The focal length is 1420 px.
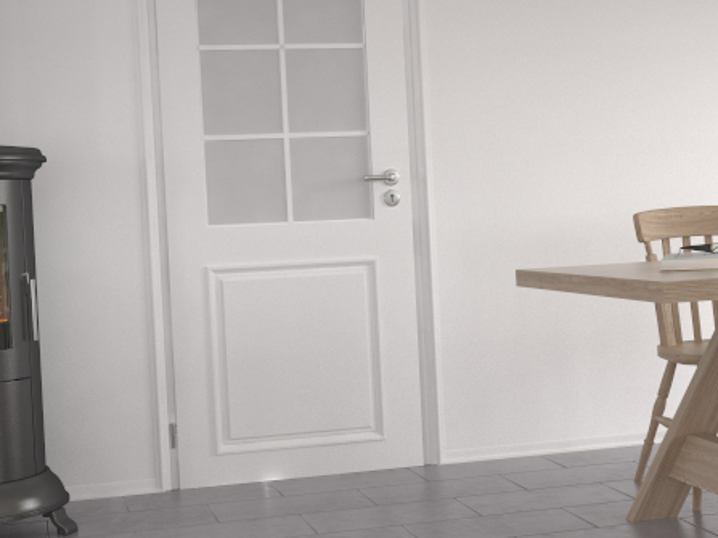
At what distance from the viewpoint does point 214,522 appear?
4.44 metres

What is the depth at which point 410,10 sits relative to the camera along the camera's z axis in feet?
16.9

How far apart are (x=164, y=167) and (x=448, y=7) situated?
1.19 meters

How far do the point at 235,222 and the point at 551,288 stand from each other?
63.5 inches

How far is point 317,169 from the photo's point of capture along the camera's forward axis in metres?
5.11

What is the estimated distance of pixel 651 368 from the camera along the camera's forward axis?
212 inches

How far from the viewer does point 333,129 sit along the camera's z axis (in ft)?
16.8

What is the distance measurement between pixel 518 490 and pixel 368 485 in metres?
0.54

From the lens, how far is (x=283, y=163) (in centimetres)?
509

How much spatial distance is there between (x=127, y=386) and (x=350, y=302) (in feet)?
2.73

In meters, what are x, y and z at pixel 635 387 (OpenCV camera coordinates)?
(1.05, 0.45, 5.38)

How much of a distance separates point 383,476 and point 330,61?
4.88 ft

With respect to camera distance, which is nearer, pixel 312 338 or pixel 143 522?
pixel 143 522

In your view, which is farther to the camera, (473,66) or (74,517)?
(473,66)

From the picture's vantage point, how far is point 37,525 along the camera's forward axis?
4.55 m

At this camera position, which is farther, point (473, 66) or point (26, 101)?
point (473, 66)

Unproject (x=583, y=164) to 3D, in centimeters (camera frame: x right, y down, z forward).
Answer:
(85, -39, 531)

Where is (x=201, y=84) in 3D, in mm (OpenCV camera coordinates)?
(-549, -648, 5019)

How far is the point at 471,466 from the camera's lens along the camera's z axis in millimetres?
5134

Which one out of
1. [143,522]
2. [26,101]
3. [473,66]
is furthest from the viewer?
[473,66]

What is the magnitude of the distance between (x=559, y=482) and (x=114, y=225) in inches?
68.8

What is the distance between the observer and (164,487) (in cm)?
500

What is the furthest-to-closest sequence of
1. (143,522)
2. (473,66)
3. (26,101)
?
(473,66)
(26,101)
(143,522)
